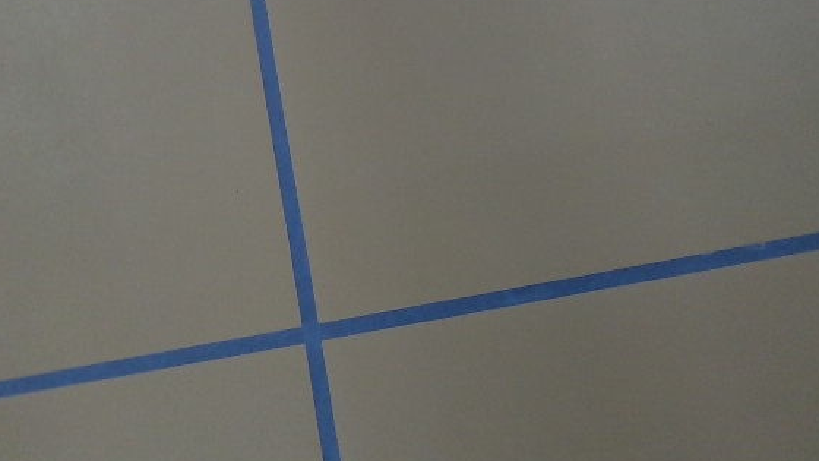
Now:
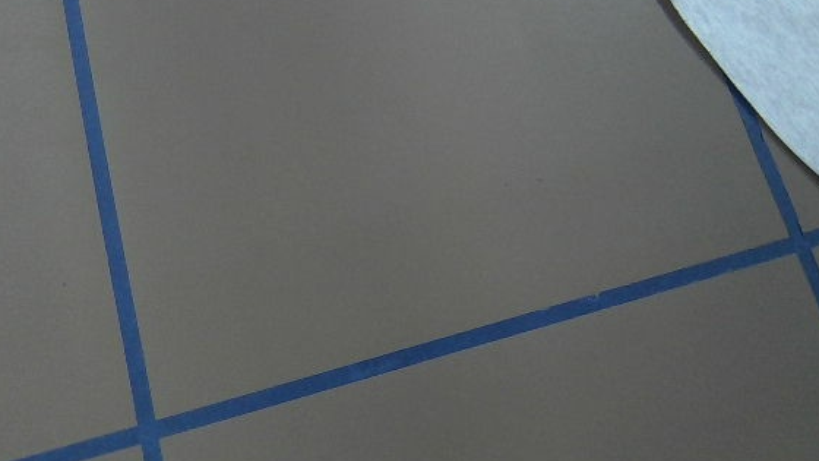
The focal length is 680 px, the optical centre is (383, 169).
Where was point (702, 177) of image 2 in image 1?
out of view
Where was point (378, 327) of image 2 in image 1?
[535, 256]
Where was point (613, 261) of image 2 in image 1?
[782, 211]
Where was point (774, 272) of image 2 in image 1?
out of view
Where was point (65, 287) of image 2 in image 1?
[237, 193]
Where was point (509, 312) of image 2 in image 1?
[669, 253]
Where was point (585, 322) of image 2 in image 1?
[748, 270]
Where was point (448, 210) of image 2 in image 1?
[613, 146]
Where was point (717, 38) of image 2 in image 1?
out of view
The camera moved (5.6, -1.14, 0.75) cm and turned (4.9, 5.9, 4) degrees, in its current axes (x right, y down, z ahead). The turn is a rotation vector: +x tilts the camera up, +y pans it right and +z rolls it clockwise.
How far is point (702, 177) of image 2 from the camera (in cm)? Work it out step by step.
Match in image 1: out of view, so can't triangulate
Depth by eye: about 42.7 cm
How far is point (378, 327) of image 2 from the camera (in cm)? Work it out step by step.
Match in image 1: (535, 256)
Lens distortion: small
Corrected for the turn = (535, 256) rotated by (-4.9, -5.9, -4) degrees = (472, 305)
Disparity in x = 472 - 378 = 94 px
Pixels from centre = 472 - 383 = 89 px
Depth = (focal length * move right - pixels from centre * move ahead) / disparity = (680 * 5.6 - 89 * 0.75) / 94 = (3808 - 66.75) / 94 = 3741.25 / 94 = 39.8 cm
